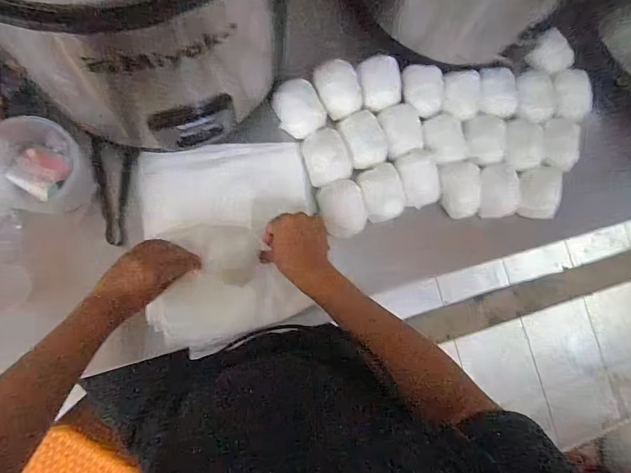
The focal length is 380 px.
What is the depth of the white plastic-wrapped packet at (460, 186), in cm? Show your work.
Endpoints: (460, 161), (460, 219)
True span ≈ 9.9 cm
Apparent span = 219 − 161 = 58 px
Depth = focal length × true span / apparent span = 380 × 9.9 / 58 = 64.9 cm
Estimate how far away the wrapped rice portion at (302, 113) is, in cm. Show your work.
Endpoints: (284, 81), (310, 135)
True span ≈ 9.7 cm
Apparent span = √((310 − 284)² + (135 − 81)²) = 60 px
Depth = focal length × true span / apparent span = 380 × 9.7 / 60 = 61.4 cm
